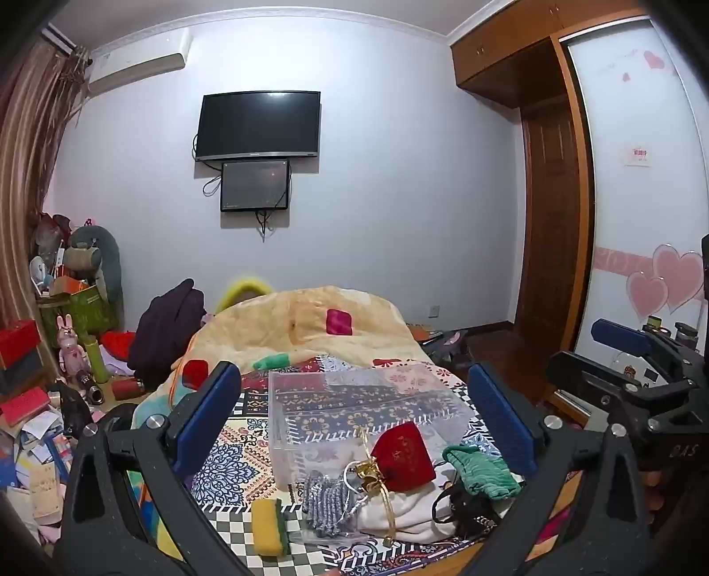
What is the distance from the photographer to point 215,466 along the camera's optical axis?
0.836 ft

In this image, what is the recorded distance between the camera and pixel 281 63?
128.0cm

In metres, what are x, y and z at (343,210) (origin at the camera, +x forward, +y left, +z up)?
(1.619, 0.073, 0.462)

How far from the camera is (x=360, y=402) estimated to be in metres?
0.441

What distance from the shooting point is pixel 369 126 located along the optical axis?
1538 millimetres

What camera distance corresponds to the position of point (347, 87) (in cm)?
143.5

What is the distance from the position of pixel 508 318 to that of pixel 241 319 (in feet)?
7.487

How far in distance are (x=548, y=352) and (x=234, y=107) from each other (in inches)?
109.01

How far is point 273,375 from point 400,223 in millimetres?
1529

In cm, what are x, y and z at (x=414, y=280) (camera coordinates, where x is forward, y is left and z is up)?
(186.1, -41.2, 4.0)

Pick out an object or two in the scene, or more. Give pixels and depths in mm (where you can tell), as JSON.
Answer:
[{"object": "yellow quilt", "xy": [310, 319], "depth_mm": 830}, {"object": "yellow-green sponge", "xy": [268, 527]}, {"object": "wardrobe", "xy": [643, 177]}, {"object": "red drawstring pouch", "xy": [406, 457], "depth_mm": 234}, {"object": "white cloth", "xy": [410, 510], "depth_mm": 205}, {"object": "clear plastic box", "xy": [355, 408]}]

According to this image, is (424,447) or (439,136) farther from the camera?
(439,136)

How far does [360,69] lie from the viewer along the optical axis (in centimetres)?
142.1

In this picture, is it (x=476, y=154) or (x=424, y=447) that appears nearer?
(x=424, y=447)

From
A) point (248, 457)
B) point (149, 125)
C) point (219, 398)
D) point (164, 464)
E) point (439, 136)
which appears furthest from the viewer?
point (439, 136)

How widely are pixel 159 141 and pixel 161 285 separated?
3.014ft

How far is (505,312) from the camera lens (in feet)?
7.250

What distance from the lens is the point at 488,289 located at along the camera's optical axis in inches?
82.08
